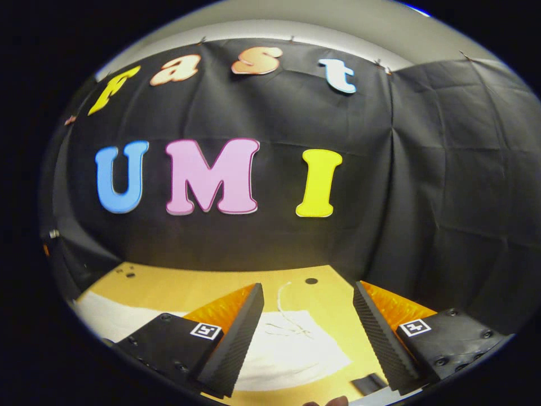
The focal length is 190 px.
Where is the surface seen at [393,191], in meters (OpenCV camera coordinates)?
(0.550, -0.062, 0.681)

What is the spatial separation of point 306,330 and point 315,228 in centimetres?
48.2

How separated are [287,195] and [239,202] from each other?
184 millimetres

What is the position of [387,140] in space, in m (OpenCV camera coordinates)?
(0.538, -0.344, 0.673)

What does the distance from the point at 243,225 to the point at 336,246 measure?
457 millimetres

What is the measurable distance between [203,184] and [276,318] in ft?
1.791

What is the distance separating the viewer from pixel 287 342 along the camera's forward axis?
12.36 inches

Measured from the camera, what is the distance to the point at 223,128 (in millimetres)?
570

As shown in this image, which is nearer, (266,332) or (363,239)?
(266,332)

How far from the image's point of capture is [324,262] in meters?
0.828

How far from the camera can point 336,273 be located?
0.745 meters

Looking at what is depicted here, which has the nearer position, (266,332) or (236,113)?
(266,332)

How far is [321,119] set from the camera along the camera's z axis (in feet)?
1.993

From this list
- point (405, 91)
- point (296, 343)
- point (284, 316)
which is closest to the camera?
point (296, 343)

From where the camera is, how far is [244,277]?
0.717 meters

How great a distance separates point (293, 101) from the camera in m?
0.566

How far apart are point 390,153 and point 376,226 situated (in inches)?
16.13

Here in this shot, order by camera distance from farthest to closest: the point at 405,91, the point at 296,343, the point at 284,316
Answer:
1. the point at 405,91
2. the point at 284,316
3. the point at 296,343

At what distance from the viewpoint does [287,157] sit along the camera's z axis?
63.3cm

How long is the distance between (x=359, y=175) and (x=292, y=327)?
2.281ft

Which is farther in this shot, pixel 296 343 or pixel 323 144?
pixel 323 144

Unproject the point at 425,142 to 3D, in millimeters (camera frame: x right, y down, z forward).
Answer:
(656, -308, 531)

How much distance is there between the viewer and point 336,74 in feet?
1.796
